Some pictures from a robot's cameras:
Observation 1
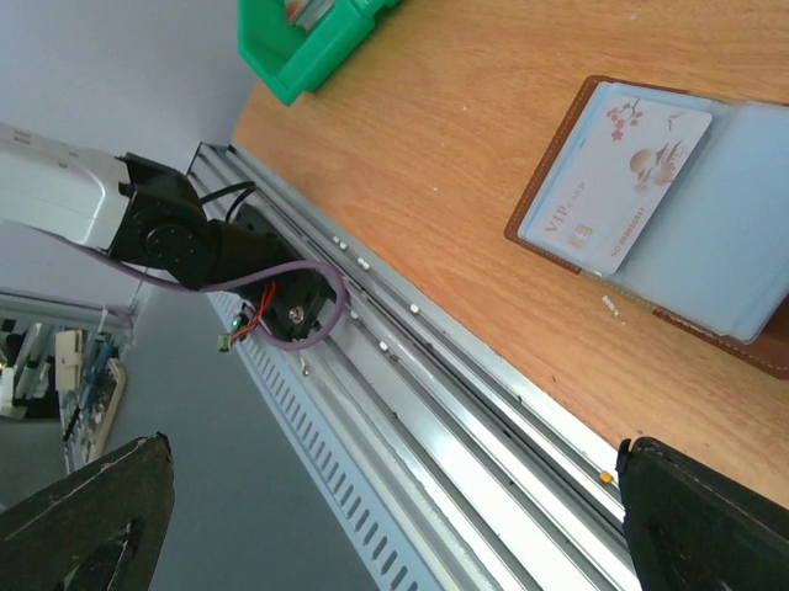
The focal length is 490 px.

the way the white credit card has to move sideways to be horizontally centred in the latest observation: left.
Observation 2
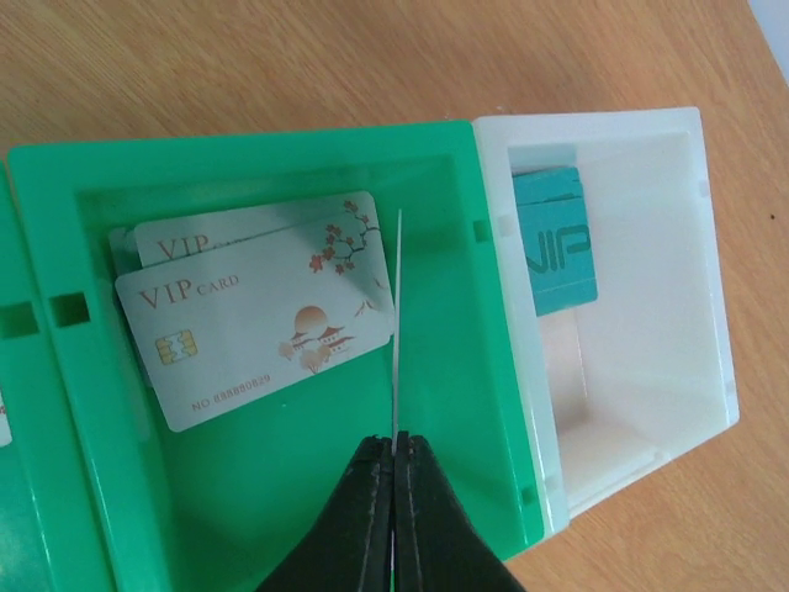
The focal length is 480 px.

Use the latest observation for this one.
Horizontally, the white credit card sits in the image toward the left.
